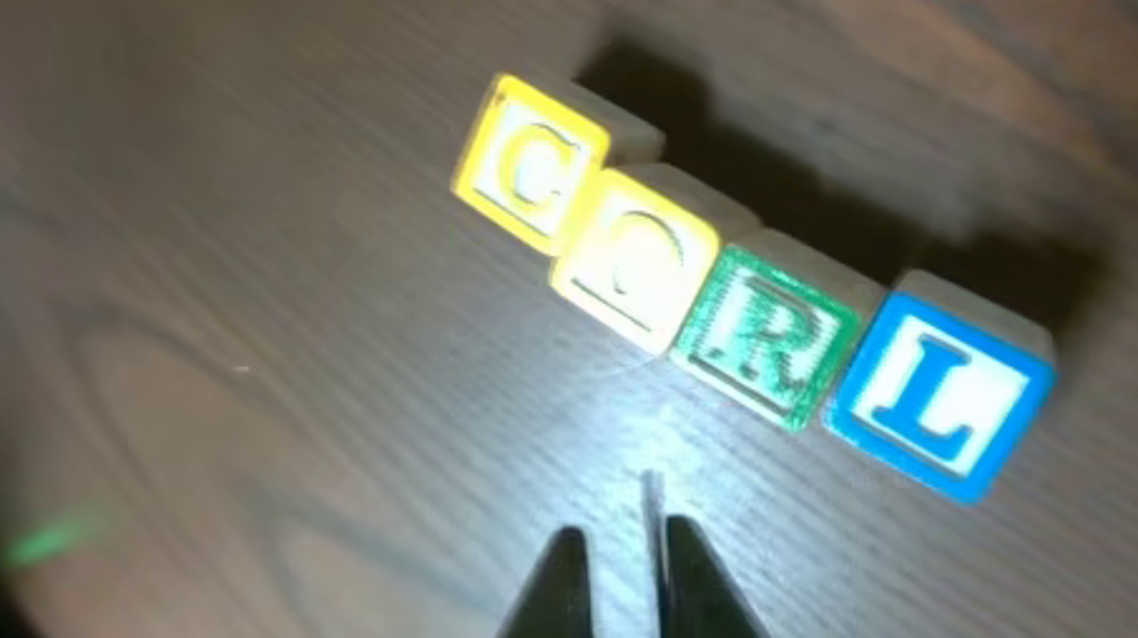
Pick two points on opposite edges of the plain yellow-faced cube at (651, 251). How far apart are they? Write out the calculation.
Actual span ≈ 3.0 cm
Edges: (580, 203), (701, 284)
Apparent span = √((701 - 580)² + (284 - 203)²) = 146 px
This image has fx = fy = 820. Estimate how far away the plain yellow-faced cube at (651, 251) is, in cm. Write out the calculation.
Distance from the camera = focal length · actual span / apparent span = 820 · 3.0 / 146 = 16.8 cm
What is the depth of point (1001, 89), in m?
0.159
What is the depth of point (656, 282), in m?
0.166
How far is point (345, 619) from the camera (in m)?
0.268
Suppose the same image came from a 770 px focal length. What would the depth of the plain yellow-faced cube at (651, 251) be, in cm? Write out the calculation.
Distance from the camera = focal length · actual span / apparent span = 770 · 3.0 / 146 = 15.8 cm
